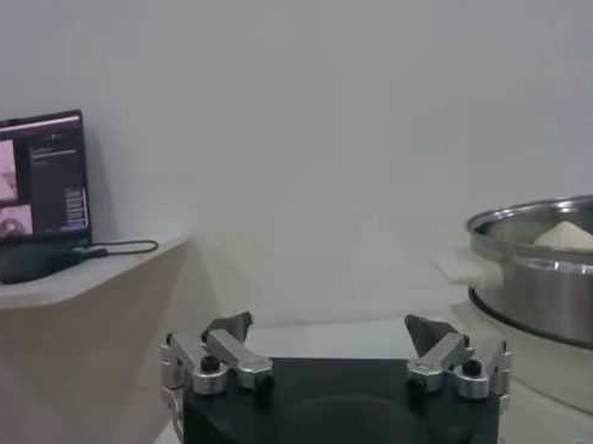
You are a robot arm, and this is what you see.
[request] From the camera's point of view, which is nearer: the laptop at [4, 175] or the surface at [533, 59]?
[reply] the surface at [533, 59]
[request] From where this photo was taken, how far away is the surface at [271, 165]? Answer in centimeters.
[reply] 74.9 cm
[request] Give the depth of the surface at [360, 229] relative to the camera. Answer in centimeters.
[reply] 72.8 cm
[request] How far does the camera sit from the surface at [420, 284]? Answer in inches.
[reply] 28.2 in
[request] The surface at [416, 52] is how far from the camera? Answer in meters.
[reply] 0.673 m
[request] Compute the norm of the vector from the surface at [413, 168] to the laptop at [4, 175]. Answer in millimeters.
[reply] 804 mm
